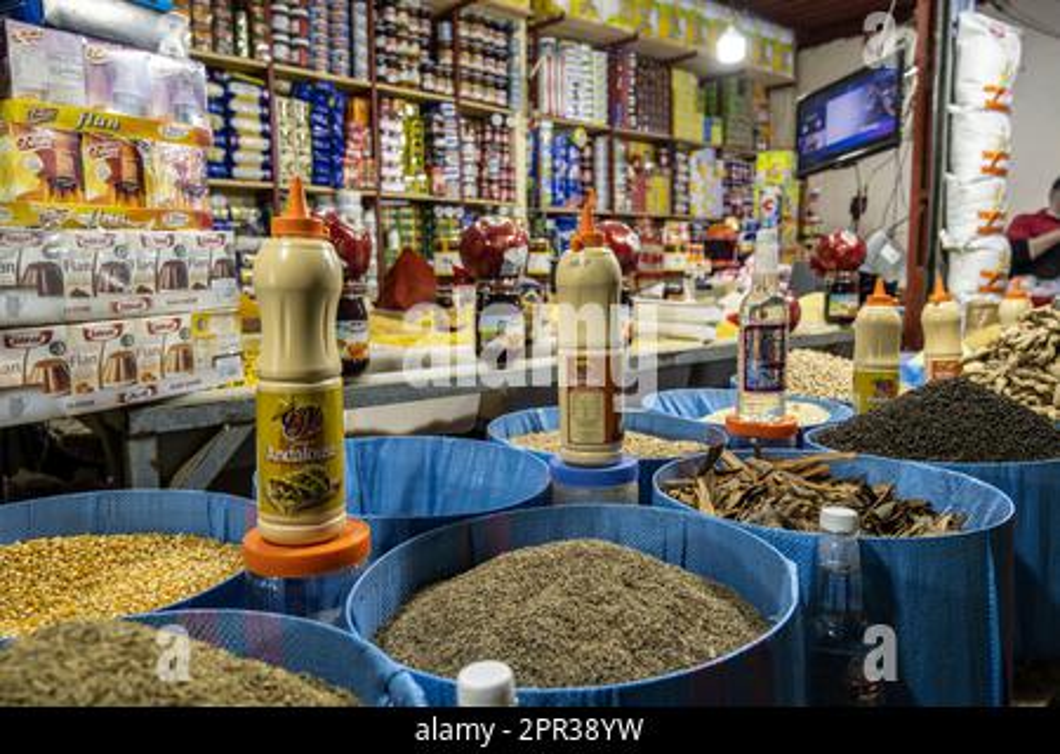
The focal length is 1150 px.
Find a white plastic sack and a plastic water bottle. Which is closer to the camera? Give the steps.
White plastic sack: at (985, 62), depth ~ 271.4 cm
Plastic water bottle: at (839, 618), depth ~ 93.5 cm
Comparison: 93.5 < 271.4
Closer: plastic water bottle
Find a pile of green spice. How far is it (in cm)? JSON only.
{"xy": [573, 616], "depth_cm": 84.2}
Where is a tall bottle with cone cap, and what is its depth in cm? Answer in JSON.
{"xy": [297, 380], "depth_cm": 83.9}
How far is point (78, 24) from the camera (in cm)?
132.9
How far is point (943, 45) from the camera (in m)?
2.56
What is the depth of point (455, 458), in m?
1.27
